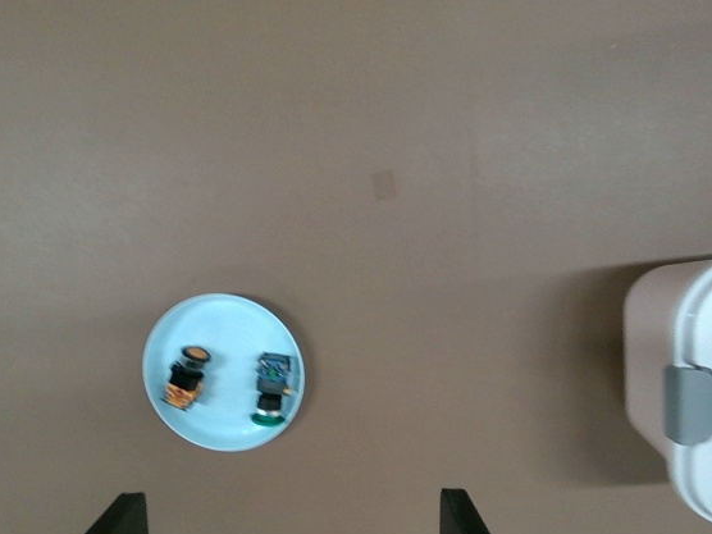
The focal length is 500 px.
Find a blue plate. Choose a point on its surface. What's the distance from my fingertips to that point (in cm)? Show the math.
Where the fingertips would meet: at (296, 500), depth: about 16.4 cm
Blue plate: at (237, 329), depth: about 56.9 cm
Ahead = object depth - fingertip depth = 56.9 - 16.4 = 40.5 cm
Right of the fingertips: about -9.3 cm
Down from the fingertips: about -4.3 cm
Total distance = sqrt(ahead^2 + right^2 + down^2) = sqrt(40.5^2 + (-9.3)^2 + (-4.3)^2) = 41.8 cm
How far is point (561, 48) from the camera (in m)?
0.496
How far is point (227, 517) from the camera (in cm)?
61.3
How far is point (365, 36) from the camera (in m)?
0.508
